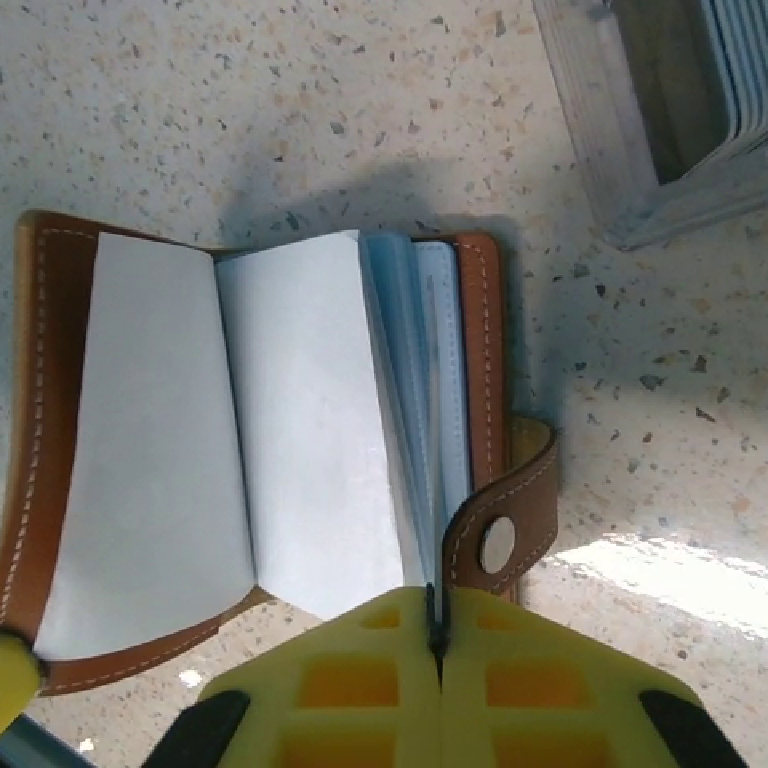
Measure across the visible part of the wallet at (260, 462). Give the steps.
Physical size ~ 10.4 cm
Edge pixels: (12, 451), (556, 477)
Apparent size = sqrt((556 - 12)**2 + (477 - 451)**2) = 545 px
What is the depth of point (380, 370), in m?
0.128
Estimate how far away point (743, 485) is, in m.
0.122
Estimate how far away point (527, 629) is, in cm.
7.5
